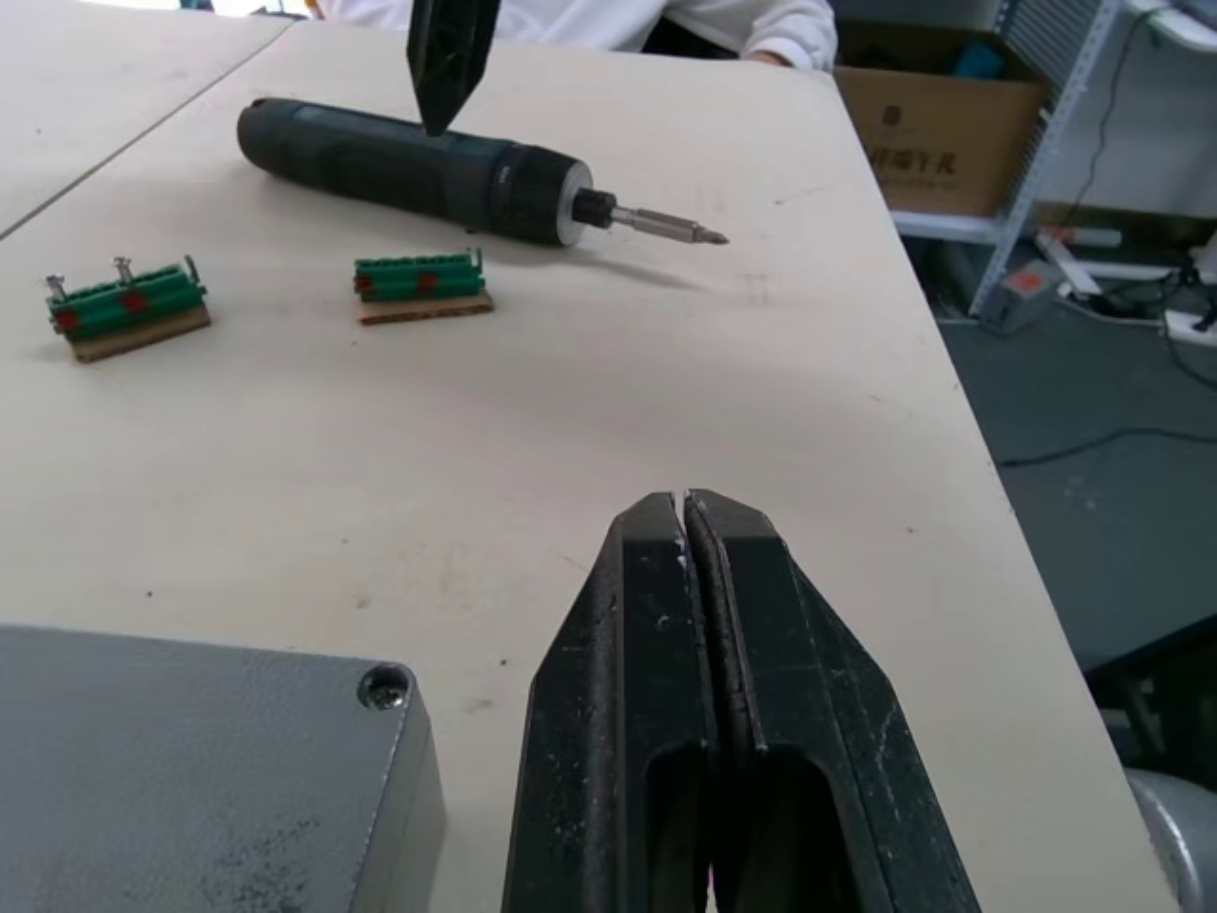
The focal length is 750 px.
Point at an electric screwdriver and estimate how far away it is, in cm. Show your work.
Position in the image: (508, 189)
Endpoints: (238, 128), (723, 236)
Span in the image = √((723 − 238)² + (236 − 128)²) = 497 px
Physical span ≈ 22.2 cm
Distance = focal length × physical span / span in the image = 750 × 22.2 / 497 = 33.5 cm
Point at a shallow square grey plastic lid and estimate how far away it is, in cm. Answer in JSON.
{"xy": [183, 778], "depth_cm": 10.4}
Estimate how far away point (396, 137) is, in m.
0.322
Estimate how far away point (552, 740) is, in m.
0.060
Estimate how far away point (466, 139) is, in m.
0.318
